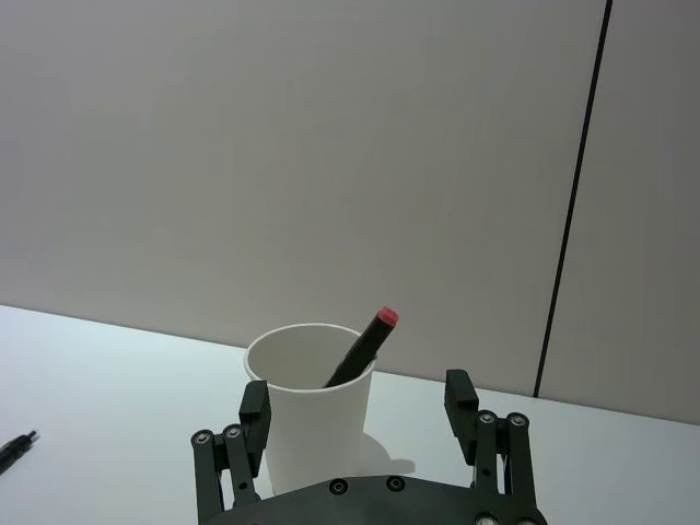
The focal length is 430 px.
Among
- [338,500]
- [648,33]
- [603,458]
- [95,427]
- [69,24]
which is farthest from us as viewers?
[69,24]

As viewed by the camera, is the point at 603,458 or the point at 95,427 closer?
the point at 603,458

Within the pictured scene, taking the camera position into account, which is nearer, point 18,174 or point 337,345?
point 337,345

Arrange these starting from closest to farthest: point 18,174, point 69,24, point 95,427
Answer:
point 95,427 < point 69,24 < point 18,174

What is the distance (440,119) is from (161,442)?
13.74 inches

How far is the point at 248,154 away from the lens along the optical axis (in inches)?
16.25

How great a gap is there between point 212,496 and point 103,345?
0.447 metres

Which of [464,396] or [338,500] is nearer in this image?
[338,500]

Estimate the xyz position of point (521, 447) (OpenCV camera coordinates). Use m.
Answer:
(0.053, 0.056, 0.129)

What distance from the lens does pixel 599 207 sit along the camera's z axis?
34.1 cm

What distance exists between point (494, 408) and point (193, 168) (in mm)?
374

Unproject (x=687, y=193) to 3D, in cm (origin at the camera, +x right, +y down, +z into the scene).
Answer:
(25.6, -5.3, 32.1)

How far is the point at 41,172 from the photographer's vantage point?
0.495 meters

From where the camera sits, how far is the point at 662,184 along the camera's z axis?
323 mm

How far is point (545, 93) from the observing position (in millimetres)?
324

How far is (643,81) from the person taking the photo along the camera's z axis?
30.4 centimetres

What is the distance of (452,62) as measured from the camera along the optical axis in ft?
1.096

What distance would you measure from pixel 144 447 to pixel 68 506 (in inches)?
2.38

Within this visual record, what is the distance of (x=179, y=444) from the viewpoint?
0.347m

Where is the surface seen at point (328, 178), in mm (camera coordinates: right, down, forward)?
(-17, -78, 398)

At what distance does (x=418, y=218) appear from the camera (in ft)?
1.266

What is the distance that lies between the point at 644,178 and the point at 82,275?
60.2cm

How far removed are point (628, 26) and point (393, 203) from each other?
211 mm
